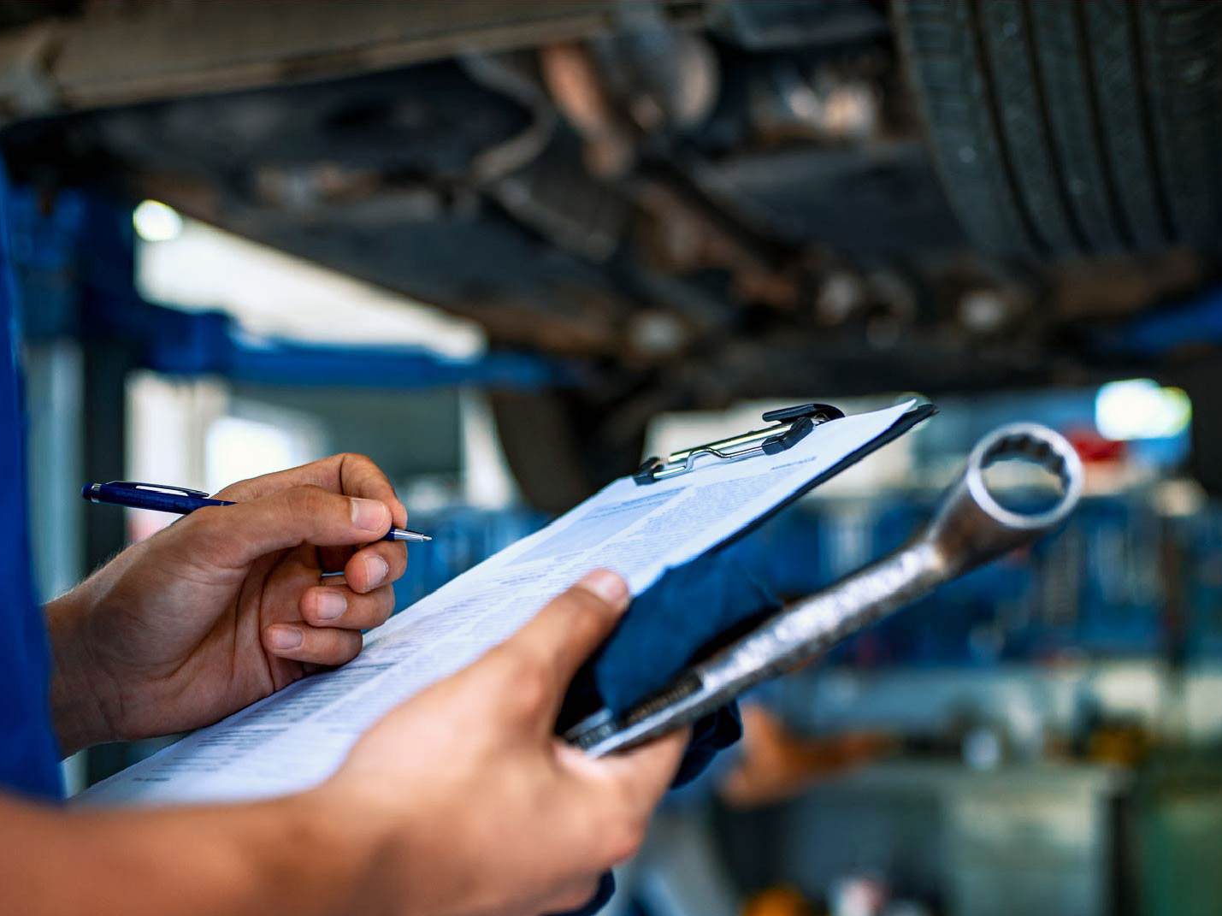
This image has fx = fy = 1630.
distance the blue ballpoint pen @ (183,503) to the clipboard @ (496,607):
0.167 m.
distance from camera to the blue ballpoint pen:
0.651 m.
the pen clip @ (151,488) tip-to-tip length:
0.045 m.
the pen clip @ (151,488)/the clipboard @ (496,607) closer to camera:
The clipboard.
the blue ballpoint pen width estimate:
0.011 m.
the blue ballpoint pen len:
0.140 m.
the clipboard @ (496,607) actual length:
0.312 m.
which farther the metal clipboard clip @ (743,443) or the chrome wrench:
The metal clipboard clip.
